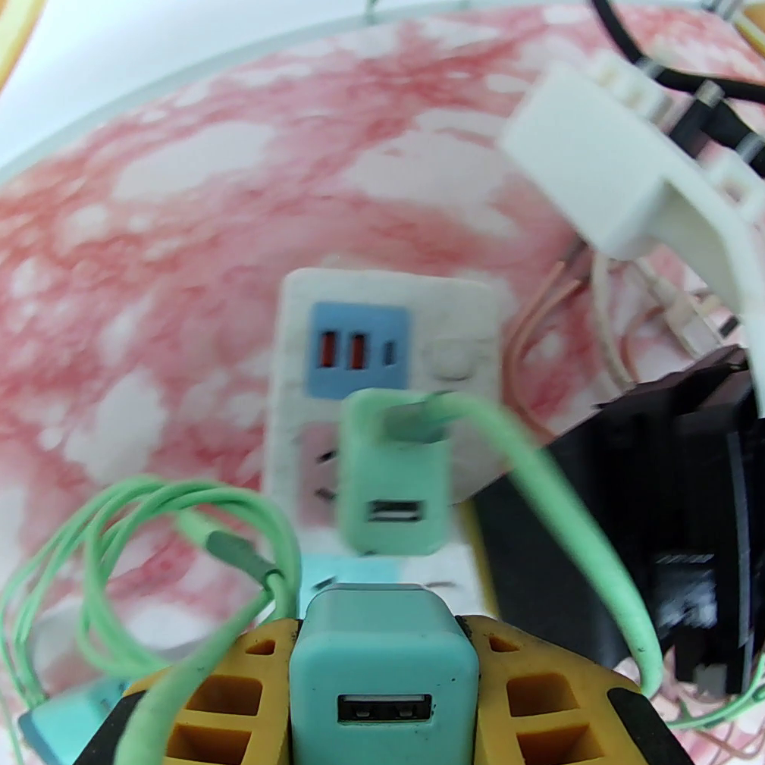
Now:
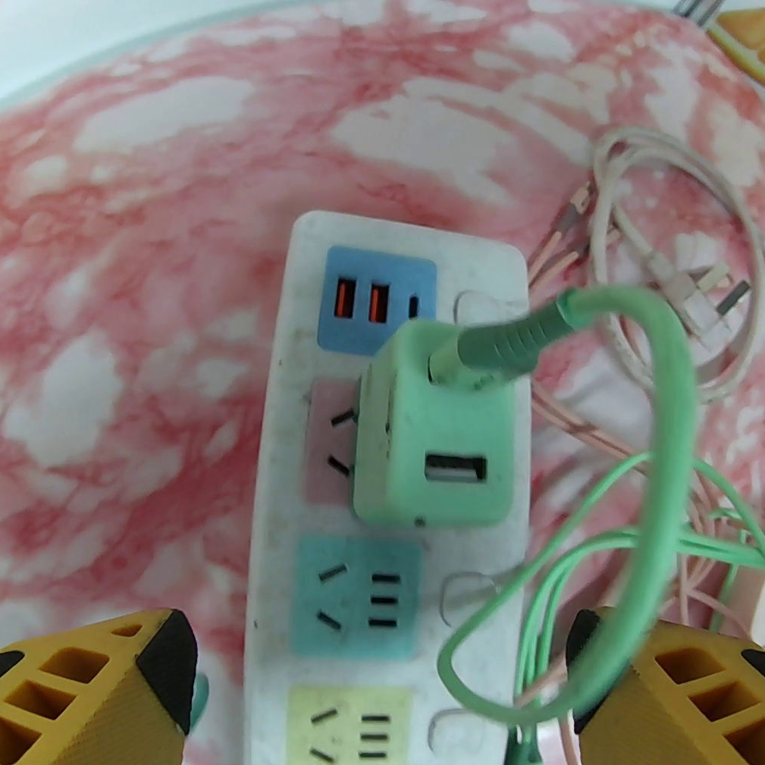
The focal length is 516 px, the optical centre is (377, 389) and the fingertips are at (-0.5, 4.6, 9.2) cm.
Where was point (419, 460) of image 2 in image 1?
[368, 507]
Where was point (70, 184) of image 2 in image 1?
[111, 233]
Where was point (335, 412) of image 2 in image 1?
[321, 451]
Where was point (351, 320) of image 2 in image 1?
[333, 369]
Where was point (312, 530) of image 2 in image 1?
[307, 549]
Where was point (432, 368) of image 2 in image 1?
[375, 432]
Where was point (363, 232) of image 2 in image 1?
[344, 286]
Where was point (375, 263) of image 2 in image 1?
[355, 315]
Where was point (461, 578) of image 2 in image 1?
[436, 587]
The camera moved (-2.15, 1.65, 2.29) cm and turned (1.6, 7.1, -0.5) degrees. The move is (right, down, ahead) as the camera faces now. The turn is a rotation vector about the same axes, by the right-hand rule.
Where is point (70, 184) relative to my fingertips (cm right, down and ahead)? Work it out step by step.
Same point in image 1: (111, 233)
Lens distortion: too large to triangulate
Estimated depth ≈ 17.1 cm
Right of the camera ≈ -12.9 cm
Down from the camera ≈ -8.6 cm
From the fingertips = (right, down, depth) - fingertips = (-12.9, -8.6, 17.1) - (-0.5, 4.6, 9.2) = (-12.4, -13.2, 7.9) cm
Is that point where the fingertips would close? no
